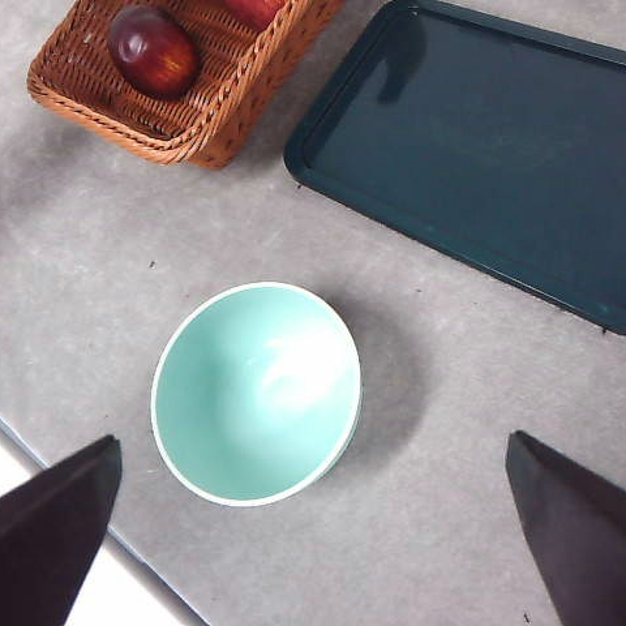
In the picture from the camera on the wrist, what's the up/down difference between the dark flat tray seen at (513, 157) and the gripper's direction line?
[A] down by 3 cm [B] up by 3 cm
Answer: [B]
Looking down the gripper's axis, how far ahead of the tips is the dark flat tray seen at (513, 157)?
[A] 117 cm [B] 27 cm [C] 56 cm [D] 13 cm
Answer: [B]
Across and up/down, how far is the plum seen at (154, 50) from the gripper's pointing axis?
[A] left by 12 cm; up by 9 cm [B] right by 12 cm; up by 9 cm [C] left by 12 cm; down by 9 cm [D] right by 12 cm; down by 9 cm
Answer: [A]
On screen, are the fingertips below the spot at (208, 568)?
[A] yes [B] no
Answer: [B]
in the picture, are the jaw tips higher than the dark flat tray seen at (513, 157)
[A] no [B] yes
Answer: [A]
